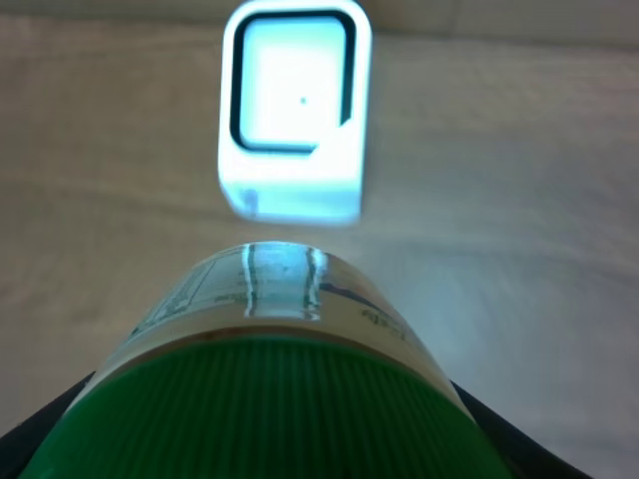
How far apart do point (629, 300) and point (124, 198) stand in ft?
1.161

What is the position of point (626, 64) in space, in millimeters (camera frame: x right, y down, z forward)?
(210, -121, 319)

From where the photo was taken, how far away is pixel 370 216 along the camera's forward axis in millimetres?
309

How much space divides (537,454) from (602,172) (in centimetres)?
29.3

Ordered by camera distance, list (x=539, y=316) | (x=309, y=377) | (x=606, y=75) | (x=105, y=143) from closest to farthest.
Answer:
(x=309, y=377) → (x=539, y=316) → (x=606, y=75) → (x=105, y=143)

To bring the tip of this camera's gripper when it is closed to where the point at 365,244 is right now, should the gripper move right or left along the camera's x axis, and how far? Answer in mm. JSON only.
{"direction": "right", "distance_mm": 41}

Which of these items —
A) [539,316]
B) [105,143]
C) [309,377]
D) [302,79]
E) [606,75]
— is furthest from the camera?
[105,143]

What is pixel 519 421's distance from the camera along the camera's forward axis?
0.270 m

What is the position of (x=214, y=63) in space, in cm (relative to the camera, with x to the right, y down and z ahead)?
(-8.8, -14.9, 35.5)

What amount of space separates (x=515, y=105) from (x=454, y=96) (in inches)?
1.64

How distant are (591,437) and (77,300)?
0.352 m

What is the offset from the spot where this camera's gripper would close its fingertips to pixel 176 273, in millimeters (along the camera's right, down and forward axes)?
(-96, -9, 218)

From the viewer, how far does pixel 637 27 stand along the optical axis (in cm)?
29.8

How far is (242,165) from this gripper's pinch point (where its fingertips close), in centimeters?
18.8

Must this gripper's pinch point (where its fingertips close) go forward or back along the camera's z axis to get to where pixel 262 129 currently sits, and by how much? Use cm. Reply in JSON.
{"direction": "forward", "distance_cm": 16.4}

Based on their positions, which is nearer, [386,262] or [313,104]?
[313,104]

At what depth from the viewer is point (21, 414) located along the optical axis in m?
0.296

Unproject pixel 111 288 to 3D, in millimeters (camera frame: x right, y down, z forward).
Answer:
(-159, 37, 314)

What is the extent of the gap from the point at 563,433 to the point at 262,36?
29.2 centimetres

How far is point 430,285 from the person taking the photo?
29.4cm

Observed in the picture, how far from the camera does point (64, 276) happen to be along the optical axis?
12.60 inches

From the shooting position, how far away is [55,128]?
0.356 m

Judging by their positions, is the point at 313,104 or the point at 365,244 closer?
the point at 313,104

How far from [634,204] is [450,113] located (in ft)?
0.421

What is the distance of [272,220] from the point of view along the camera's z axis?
1.033 feet

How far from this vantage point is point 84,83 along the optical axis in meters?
0.364

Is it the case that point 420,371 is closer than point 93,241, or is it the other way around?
point 420,371
